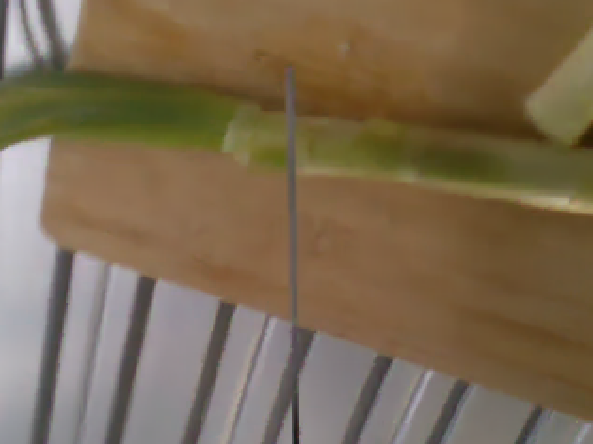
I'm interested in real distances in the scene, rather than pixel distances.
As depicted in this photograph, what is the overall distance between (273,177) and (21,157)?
103mm

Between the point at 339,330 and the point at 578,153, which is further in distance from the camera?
the point at 339,330

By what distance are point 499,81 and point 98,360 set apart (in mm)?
222

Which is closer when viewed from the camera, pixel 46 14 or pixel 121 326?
pixel 46 14

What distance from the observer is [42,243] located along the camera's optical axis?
1.195ft

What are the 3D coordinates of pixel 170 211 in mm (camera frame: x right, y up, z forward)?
(-50, 4, 340)

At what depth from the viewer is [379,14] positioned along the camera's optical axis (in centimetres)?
29.0

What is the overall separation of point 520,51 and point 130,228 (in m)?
0.166

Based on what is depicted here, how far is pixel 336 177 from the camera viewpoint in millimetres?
312

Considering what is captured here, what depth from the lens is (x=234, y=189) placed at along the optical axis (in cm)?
33.0

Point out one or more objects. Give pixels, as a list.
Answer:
- knife (294,269)
- wooden cutting board (458,318)

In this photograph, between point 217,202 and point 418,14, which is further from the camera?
point 217,202

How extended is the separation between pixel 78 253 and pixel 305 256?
0.100 m

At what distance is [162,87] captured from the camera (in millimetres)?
309

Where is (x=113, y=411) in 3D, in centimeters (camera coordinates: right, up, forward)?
(-8.8, -9.1, 41.1)

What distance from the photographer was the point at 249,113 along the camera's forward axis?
1.018 feet

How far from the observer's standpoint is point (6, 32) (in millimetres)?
316

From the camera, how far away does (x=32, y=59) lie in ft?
1.038
